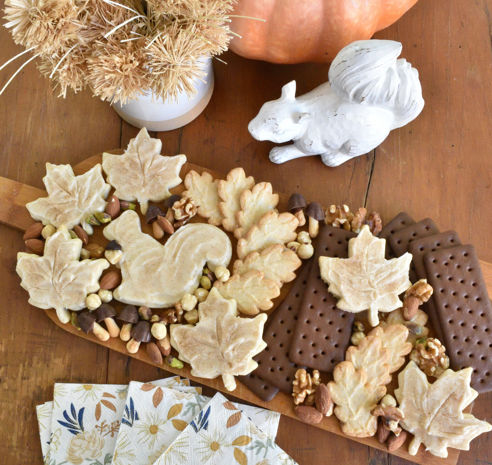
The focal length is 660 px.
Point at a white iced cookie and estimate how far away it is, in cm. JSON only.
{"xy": [165, 261], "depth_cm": 58.9}
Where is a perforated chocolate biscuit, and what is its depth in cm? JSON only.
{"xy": [322, 311], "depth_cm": 57.1}
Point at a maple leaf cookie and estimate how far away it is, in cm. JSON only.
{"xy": [366, 277], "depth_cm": 56.6}
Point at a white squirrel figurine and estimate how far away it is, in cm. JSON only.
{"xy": [344, 106], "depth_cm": 57.0}
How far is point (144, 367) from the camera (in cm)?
60.5
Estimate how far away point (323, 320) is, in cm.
57.0
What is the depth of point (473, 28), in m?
0.69
